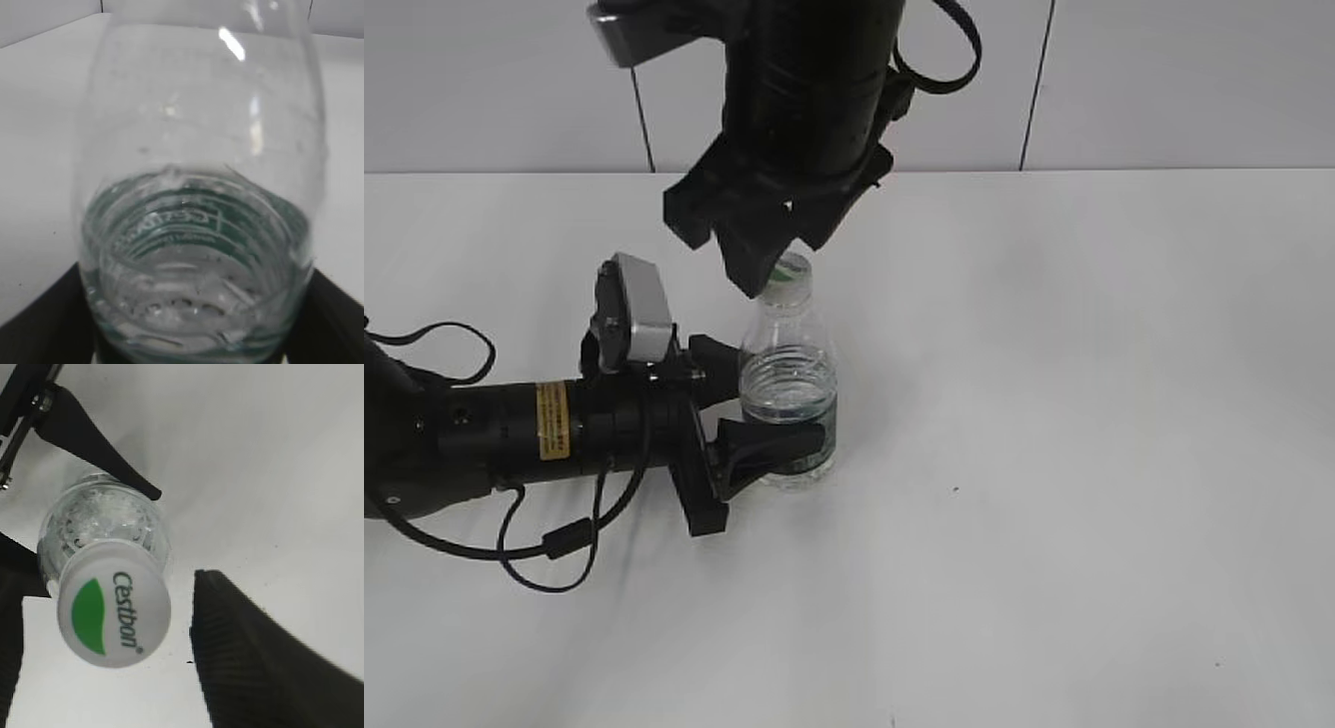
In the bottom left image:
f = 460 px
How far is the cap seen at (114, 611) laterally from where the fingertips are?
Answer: right: 0.1cm
